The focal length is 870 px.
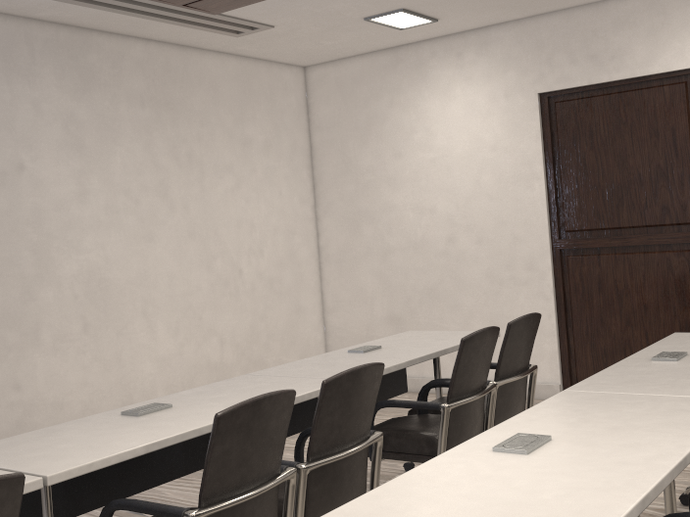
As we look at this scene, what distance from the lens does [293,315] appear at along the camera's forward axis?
7.58 m

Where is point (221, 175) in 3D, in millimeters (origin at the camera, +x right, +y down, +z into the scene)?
(-991, -662, 6886)

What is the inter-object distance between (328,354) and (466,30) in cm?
357

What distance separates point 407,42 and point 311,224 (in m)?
1.82

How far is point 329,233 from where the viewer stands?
7.85m

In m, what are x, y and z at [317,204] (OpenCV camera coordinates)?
(-0.26, -0.50, 7.91)

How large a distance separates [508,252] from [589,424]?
435 centimetres

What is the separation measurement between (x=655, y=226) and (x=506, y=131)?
1.32 metres

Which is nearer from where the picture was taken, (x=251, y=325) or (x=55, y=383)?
(x=55, y=383)

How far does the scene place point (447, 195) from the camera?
716 cm

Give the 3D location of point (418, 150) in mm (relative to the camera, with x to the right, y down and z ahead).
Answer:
(616, -906, 7277)

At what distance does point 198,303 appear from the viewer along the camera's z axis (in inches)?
260

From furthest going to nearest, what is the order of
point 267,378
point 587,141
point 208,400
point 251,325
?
1. point 251,325
2. point 587,141
3. point 267,378
4. point 208,400

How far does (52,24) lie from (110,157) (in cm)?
96

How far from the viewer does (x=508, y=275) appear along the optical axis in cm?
691

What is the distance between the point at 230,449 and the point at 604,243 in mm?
4609

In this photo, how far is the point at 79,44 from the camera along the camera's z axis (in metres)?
5.77

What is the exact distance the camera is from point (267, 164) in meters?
7.37

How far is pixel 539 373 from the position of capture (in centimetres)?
683

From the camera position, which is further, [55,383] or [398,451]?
[55,383]

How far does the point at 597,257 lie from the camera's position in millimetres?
6560

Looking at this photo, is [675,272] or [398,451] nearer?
[398,451]

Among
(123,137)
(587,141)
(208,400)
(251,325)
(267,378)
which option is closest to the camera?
(208,400)
